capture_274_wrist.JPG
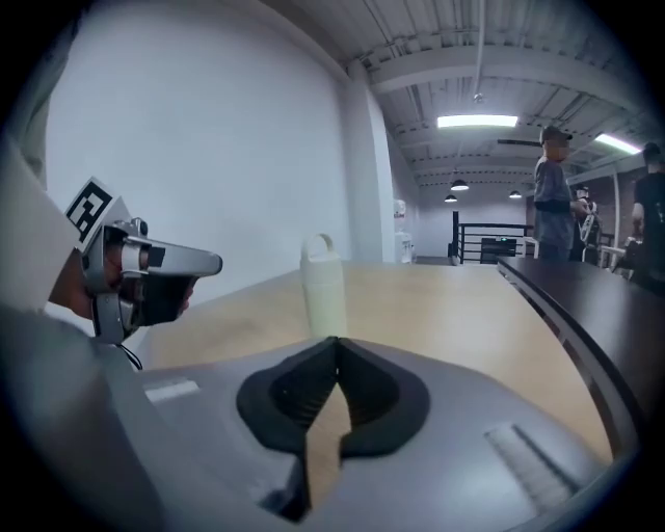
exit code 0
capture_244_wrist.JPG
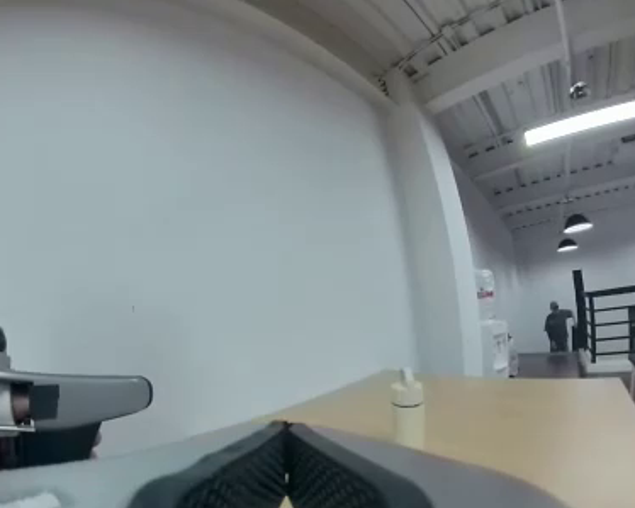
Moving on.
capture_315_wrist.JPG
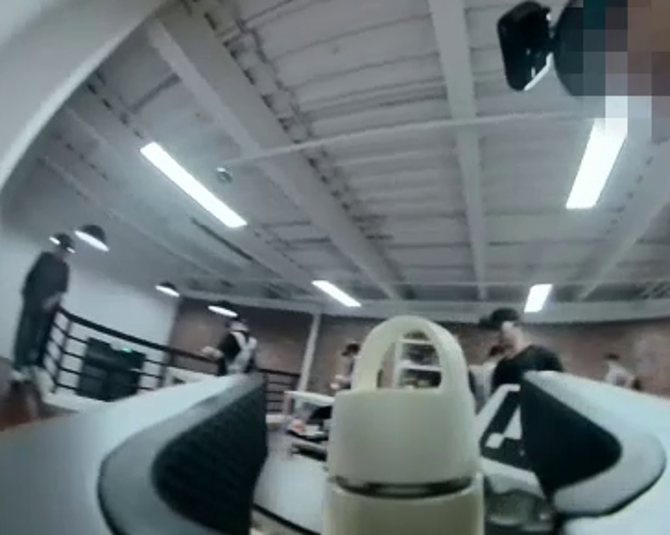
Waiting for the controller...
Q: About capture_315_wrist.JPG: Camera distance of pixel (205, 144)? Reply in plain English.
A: About 261.1 centimeters from the camera.
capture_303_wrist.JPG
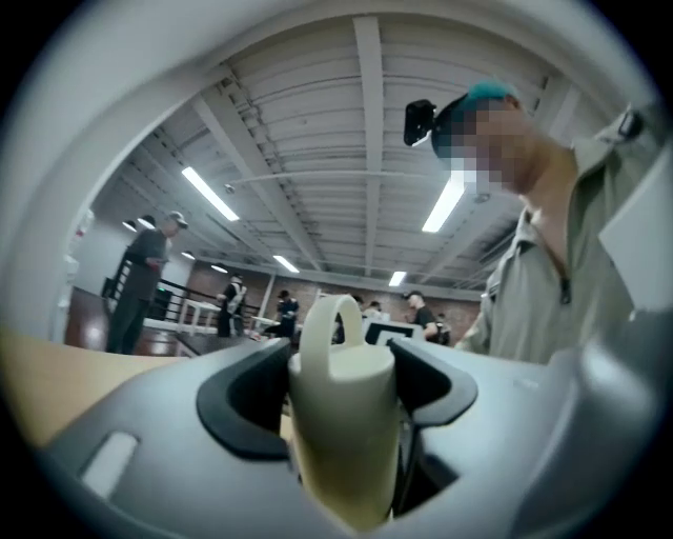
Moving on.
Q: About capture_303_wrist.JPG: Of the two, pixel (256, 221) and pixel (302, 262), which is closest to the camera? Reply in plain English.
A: Pixel (256, 221) is nearer the lens.
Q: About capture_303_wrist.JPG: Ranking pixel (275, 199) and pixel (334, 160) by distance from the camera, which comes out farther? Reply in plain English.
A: Pixel (275, 199) is farther.
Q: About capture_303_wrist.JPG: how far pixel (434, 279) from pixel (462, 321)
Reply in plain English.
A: Around 177.9 centimeters, point to point.
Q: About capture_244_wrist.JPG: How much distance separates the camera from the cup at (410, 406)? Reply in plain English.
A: Depth: 39.1 centimeters.
